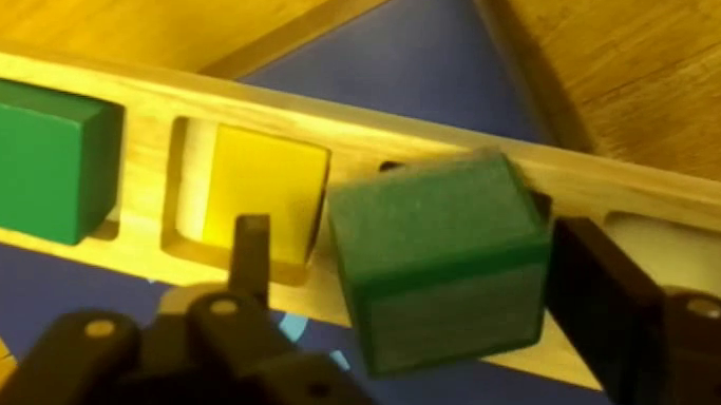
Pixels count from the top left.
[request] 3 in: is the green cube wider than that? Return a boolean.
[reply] false
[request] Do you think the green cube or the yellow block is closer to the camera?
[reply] the green cube
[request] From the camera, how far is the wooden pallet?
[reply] roughly 6.7 in
